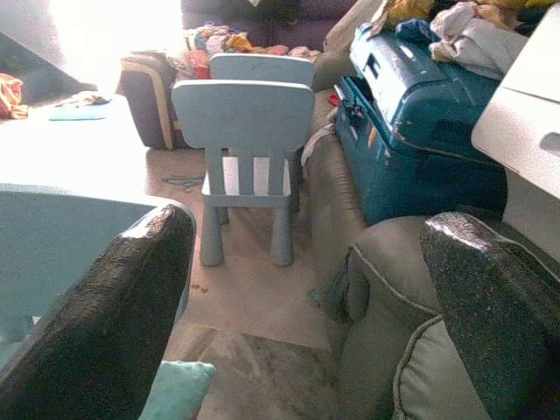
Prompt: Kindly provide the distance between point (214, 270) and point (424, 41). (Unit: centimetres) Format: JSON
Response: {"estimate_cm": 93.9}

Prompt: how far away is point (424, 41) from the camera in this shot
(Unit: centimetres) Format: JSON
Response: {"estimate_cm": 80.4}

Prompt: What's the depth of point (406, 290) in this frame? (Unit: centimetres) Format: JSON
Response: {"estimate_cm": 44.6}

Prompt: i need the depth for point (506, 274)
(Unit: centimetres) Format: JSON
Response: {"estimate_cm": 6.7}

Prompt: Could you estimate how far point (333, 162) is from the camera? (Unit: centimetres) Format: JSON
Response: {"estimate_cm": 101.3}

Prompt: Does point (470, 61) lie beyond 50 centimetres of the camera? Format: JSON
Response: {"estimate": true}

